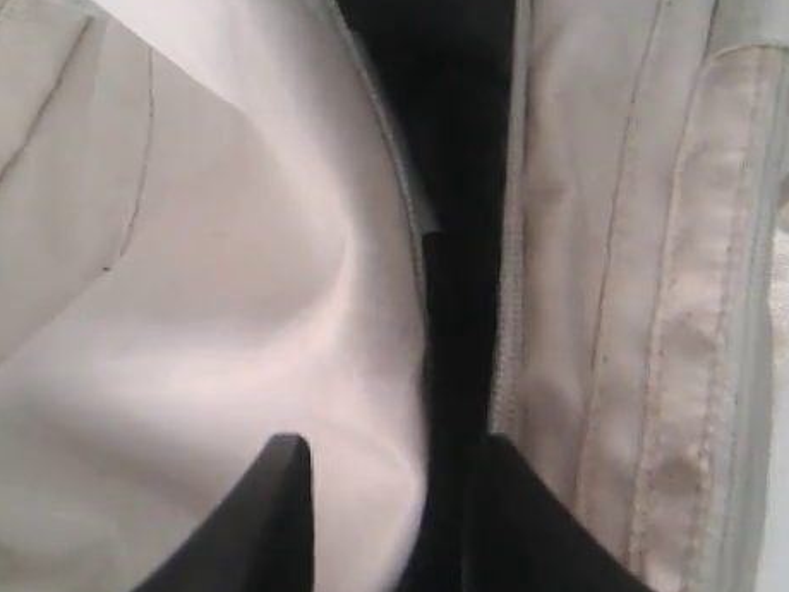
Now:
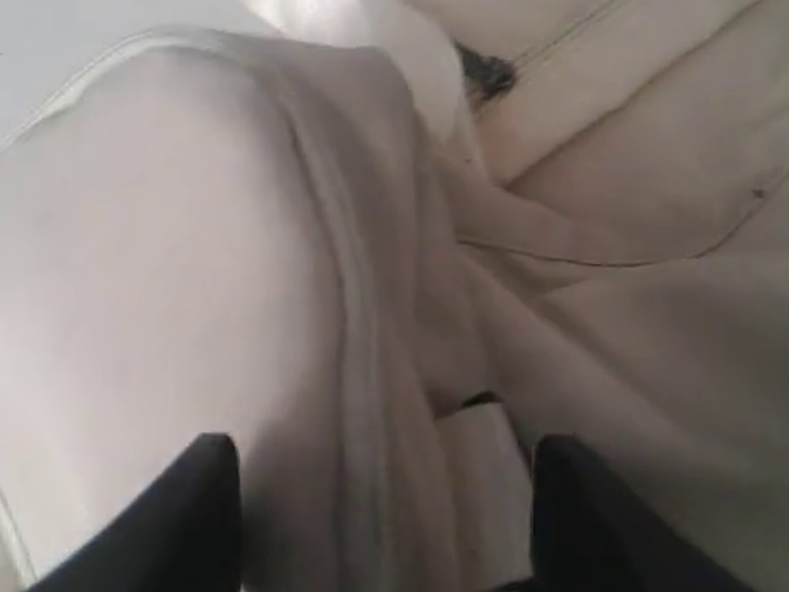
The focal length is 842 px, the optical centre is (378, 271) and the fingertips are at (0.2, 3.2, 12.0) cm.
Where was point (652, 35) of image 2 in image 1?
out of view
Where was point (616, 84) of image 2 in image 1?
out of view
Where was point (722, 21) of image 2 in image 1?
[27, 125]
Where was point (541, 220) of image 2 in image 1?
out of view
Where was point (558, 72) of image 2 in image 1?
out of view
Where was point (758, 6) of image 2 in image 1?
[54, 95]
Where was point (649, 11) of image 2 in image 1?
out of view
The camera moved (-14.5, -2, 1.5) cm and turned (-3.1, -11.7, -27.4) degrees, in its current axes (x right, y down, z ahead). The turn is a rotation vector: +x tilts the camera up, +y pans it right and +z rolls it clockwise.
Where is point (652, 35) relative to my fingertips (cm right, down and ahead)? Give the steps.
Match in image 1: out of view, so can't triangulate
Estimated depth ≈ 30.1 cm
Right of the camera = (x − centre x) × depth ÷ focal length = (652 − 378) × 30.1 ÷ 842 = 9.8 cm
Down from the camera = (y − centre y) × depth ÷ focal length = (35 − 271) × 30.1 ÷ 842 = -8.4 cm
Offset = (right, down, depth) − fingertips = (9.8, -8.4, 30.1) − (0.2, 3.2, 12.0) = (9.6, -11.6, 18.1) cm
Between the fingers? no
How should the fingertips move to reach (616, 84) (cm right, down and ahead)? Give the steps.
Match in image 1: out of view, so can't triangulate
Estimated depth ≈ 29.8 cm
Right of the camera = (x − centre x) × depth ÷ focal length = (616 − 378) × 29.8 ÷ 842 = 8.4 cm
Down from the camera = (y − centre y) × depth ÷ focal length = (84 − 271) × 29.8 ÷ 842 = -6.6 cm
Offset = (right, down, depth) − fingertips = (8.4, -6.6, 29.8) − (0.2, 3.2, 12.0) = (8.2, -9.8, 17.8) cm
Between the fingers? no
